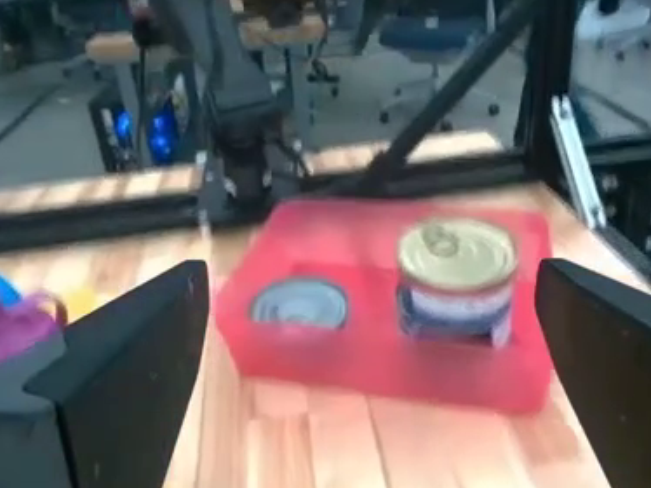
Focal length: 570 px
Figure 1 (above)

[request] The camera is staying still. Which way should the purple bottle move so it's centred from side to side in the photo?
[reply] Right.
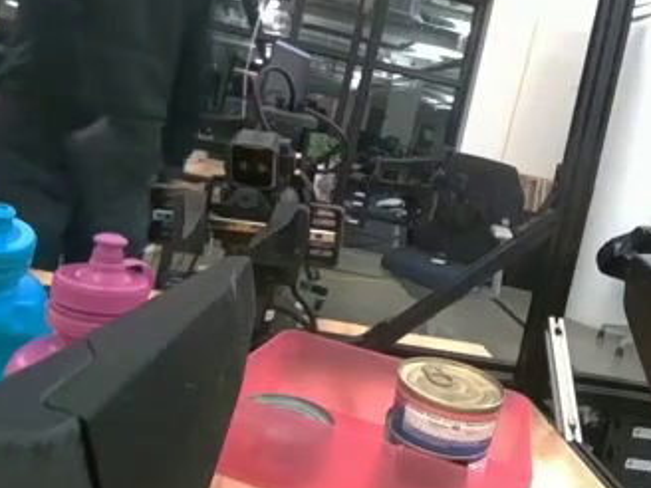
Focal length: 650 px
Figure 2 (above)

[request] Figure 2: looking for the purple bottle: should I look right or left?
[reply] Left.
